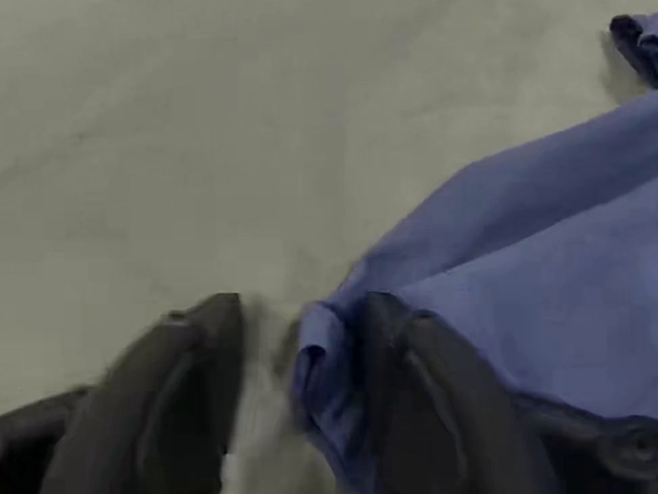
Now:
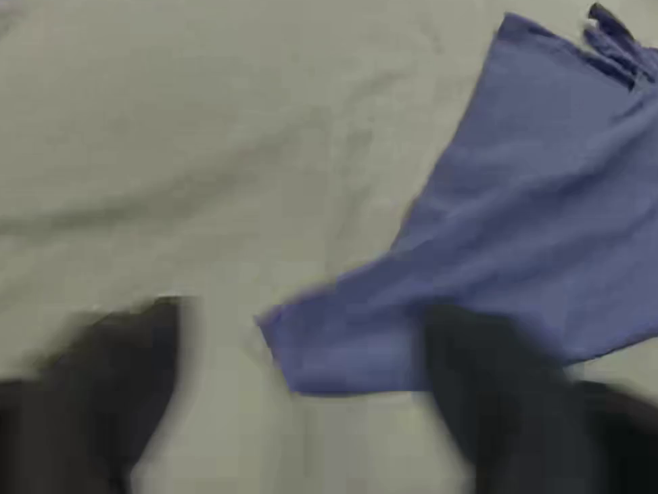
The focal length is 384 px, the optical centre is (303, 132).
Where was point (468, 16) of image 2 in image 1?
out of view
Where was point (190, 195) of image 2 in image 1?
[39, 365]
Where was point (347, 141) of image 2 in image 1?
[350, 197]
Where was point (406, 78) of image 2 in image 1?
[453, 5]
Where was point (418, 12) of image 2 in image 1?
out of view
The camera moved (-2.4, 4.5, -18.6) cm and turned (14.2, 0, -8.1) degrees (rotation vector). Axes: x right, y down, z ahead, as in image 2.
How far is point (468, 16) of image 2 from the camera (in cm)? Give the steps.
In image 1: out of view, so can't triangulate
Estimated depth ≈ 46.8 cm
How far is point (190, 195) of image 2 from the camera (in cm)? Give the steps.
In image 1: (39, 365)
Lens distortion: too large to triangulate
Estimated depth ≈ 26.2 cm
